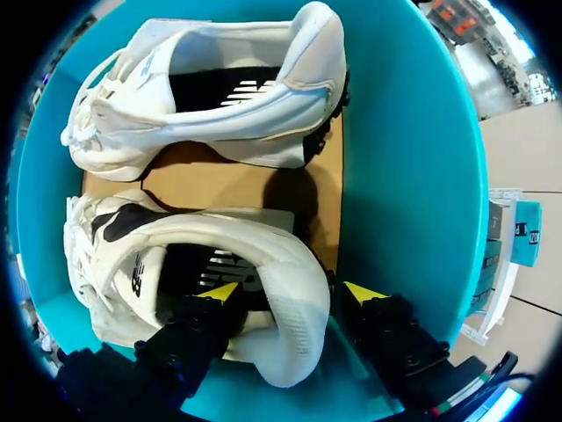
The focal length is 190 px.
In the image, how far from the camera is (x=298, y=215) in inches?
6.53

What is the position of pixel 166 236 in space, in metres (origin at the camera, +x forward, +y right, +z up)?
(0.074, -0.061, -0.010)

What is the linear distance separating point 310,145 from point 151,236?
0.126 meters

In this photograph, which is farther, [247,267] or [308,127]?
[247,267]

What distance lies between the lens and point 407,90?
0.226ft

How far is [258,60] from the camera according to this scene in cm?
10.1

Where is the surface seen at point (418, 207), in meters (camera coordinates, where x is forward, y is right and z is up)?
(0.074, 0.060, 0.004)

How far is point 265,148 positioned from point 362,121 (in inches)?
3.15

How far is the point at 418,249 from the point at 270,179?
12.8cm

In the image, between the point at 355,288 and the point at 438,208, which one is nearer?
the point at 438,208

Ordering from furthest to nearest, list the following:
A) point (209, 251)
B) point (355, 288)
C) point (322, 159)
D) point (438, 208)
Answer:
point (322, 159)
point (209, 251)
point (355, 288)
point (438, 208)

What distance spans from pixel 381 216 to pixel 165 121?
0.426 ft

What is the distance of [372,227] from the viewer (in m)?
0.117

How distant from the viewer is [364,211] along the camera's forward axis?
0.422 ft

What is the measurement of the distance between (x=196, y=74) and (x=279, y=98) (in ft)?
0.362

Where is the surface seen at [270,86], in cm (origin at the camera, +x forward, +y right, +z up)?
(11.1, -1.6, 9.5)

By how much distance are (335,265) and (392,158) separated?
4.52 inches

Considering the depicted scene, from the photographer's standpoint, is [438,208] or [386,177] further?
[386,177]

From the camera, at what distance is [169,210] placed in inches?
5.98

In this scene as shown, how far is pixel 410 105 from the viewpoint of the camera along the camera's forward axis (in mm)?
70

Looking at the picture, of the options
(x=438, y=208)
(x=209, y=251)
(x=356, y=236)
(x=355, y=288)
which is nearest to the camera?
(x=438, y=208)

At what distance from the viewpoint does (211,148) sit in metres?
0.153

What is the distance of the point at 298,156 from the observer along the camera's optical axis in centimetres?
14.3
